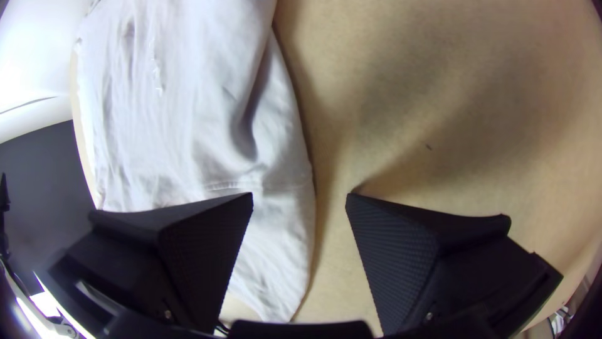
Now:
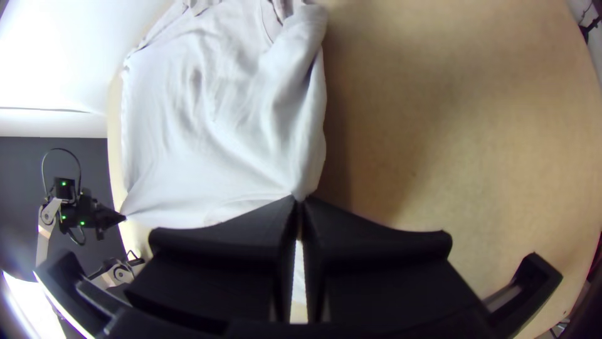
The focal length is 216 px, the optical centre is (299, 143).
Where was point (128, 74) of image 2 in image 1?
[80, 46]
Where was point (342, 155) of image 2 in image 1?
[313, 113]
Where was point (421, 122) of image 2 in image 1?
[441, 63]
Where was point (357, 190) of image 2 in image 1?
[339, 168]
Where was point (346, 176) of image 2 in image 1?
[320, 146]
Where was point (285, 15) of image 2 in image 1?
out of view
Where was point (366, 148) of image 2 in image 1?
[351, 102]
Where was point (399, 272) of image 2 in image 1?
on the gripper
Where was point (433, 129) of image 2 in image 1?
[459, 77]
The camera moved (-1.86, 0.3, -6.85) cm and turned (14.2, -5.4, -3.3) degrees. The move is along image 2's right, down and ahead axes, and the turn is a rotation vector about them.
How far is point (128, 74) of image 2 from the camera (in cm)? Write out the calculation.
In image 1: (80, 46)
Lens distortion: too large to triangulate
Depth by eye ~ 46.2 cm
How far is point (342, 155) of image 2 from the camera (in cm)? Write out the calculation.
In image 1: (313, 113)
Lens distortion: small
Without the rotation = (313, 113) rotated by (-14.2, 5.4, 3.3) degrees = (334, 168)
Parallax in y = 168 - 155 = 13 px
Pixels from centre = 168 - 143 = 25 px
Depth = (focal length * move down - pixels from centre * move ahead) / parallax = (216 * 0.3 - 25 * (-6.85)) / 13 = (64.8 - (-171.25)) / 13 = 236.05 / 13 = 18.2 cm
